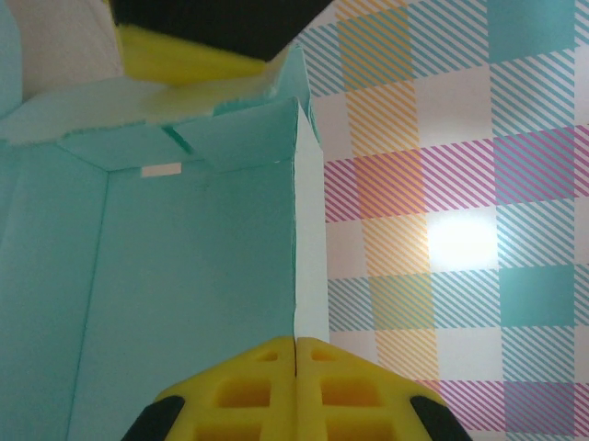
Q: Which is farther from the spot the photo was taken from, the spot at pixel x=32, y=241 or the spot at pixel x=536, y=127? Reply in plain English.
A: My answer is the spot at pixel x=536, y=127.
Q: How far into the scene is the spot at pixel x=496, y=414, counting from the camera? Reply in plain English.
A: I'd estimate 53.7 centimeters.
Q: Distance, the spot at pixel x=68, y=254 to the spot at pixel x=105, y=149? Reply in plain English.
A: Just about 4.5 centimeters.
